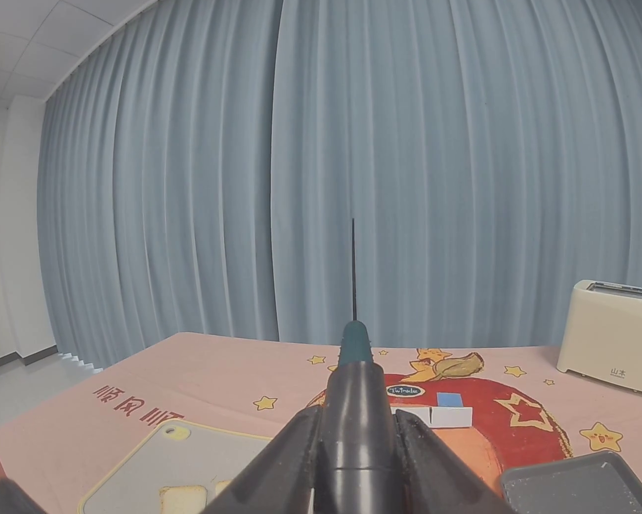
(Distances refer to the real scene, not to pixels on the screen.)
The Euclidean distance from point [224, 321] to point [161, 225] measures 67.4 centimeters.
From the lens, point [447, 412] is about 26.7 centimeters away.
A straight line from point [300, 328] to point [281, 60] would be 122.0 centimeters long.
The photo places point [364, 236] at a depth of 102.5 centimeters.
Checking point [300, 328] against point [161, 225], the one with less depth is point [300, 328].
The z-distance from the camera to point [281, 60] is 102.8 centimeters.
